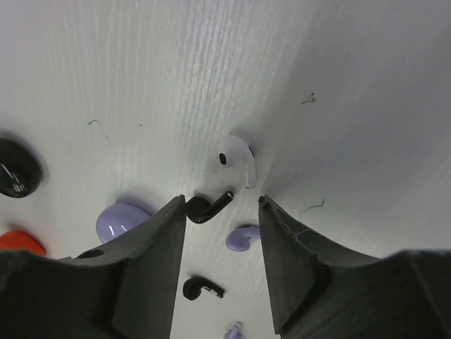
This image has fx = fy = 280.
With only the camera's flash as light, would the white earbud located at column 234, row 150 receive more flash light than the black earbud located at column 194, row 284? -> yes
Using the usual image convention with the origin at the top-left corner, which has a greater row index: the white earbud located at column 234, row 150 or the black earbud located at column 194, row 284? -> the black earbud
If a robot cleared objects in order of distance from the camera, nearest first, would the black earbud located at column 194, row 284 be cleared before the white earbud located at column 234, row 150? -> no
